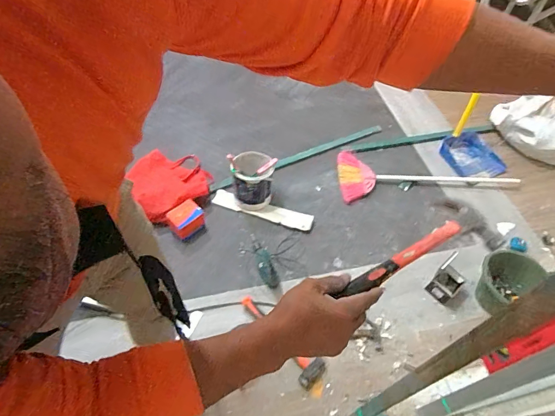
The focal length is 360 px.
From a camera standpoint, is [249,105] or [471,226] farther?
[249,105]

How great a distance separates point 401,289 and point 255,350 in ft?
3.755

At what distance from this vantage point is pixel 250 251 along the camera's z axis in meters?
1.476

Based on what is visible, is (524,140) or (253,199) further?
(524,140)

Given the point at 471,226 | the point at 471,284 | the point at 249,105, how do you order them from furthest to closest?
the point at 249,105 > the point at 471,284 > the point at 471,226

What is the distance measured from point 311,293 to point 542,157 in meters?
1.950

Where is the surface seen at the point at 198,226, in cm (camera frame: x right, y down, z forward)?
(-32.6, 7.7, 147.6)

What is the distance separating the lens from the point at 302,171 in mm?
1756

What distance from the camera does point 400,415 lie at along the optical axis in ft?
3.768

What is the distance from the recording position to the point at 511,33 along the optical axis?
1.106 feet

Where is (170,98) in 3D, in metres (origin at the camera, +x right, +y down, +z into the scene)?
(-0.604, -0.616, 2.024)

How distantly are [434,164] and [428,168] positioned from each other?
0.156 ft

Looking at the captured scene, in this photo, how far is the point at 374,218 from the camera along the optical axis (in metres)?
1.588

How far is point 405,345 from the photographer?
50.08 inches

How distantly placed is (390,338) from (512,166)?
1210 mm

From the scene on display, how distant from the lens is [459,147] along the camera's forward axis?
6.196 feet

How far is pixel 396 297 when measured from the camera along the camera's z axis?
140.4 centimetres

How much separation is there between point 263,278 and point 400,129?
3.803ft

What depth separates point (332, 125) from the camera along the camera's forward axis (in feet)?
6.308

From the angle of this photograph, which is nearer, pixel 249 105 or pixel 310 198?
pixel 310 198

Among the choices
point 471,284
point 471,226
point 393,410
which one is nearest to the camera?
point 471,226

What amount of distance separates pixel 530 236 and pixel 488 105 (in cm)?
81.3

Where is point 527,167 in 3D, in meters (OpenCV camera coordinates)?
(1.288, -0.207, 1.856)
